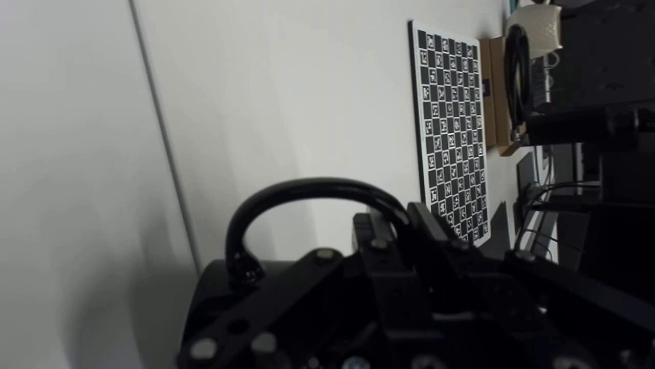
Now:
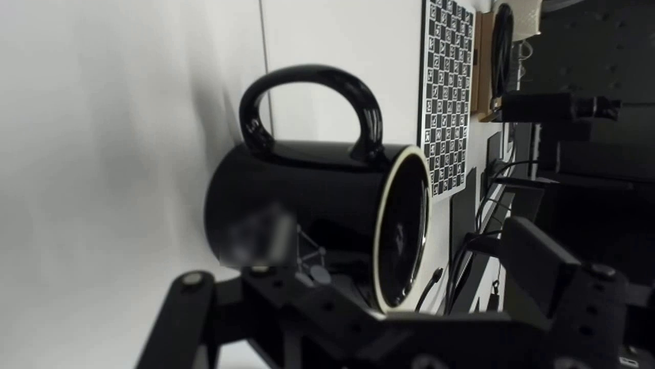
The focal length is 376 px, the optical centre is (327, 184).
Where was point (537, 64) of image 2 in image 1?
[569, 66]
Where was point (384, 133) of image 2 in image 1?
hidden
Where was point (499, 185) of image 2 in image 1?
[537, 213]
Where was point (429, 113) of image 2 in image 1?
[432, 169]
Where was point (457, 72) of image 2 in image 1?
[463, 114]
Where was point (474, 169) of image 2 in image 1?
[502, 204]
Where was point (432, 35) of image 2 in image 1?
[426, 83]
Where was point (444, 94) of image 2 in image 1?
[450, 142]
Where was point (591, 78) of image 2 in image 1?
[631, 73]
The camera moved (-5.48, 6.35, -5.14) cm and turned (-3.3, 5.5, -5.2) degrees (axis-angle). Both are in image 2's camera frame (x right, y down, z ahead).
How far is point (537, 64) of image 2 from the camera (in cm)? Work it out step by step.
Same point in image 1: (569, 66)
Lens distortion: small
Without the rotation = (569, 66) rotated by (3.3, -5.5, 5.2) degrees = (535, 69)
Shift in y = 69 − 64 = 5 px, too small to triangulate
Depth by eye ≈ 330.2 cm
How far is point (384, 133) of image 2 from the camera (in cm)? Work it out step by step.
Same point in image 1: hidden, so can't triangulate
Depth by eye ≈ 40.9 cm
